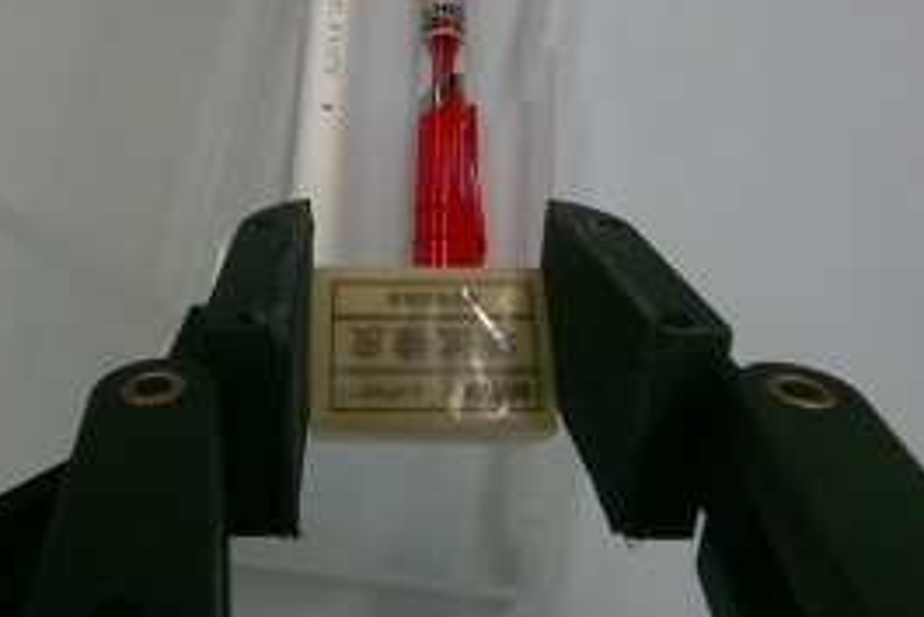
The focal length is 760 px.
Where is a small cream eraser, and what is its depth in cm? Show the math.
Position in the image: (430, 357)
Edges: (434, 270), (434, 437)
Span in pixels = 437 - 270 = 167 px
True span ≈ 2.3 cm
Distance from the camera = focal length * true span / span in pixels = 760 * 2.3 / 167 = 10.5 cm
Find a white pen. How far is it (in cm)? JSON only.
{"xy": [329, 15], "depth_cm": 19.9}
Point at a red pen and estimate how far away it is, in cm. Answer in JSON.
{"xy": [448, 176], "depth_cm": 17.4}
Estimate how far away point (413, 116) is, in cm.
19.6
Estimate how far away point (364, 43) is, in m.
0.21
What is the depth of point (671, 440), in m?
0.08
